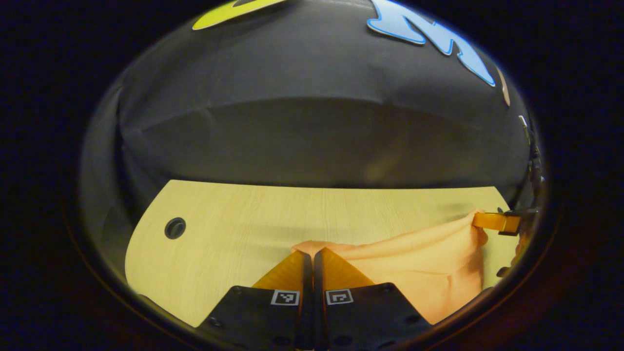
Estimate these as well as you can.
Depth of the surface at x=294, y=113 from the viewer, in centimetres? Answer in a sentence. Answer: The range from the camera to the surface at x=294, y=113 is 24.4 cm.
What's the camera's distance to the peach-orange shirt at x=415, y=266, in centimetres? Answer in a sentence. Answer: The range from the camera to the peach-orange shirt at x=415, y=266 is 19.5 cm.
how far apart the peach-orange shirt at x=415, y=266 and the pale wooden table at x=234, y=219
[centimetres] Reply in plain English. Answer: Straight-line distance, the peach-orange shirt at x=415, y=266 to the pale wooden table at x=234, y=219: 39.1 cm.
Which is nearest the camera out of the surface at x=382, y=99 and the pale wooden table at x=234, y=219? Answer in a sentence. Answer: Comparing the surface at x=382, y=99 and the pale wooden table at x=234, y=219, the smaller distance from the camera belongs to the surface at x=382, y=99.
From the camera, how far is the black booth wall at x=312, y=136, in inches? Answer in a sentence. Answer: The black booth wall at x=312, y=136 lies at roughly 10.9 in from the camera.
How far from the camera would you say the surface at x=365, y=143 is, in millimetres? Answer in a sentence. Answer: The camera sees the surface at x=365, y=143 at a depth of 283 mm.
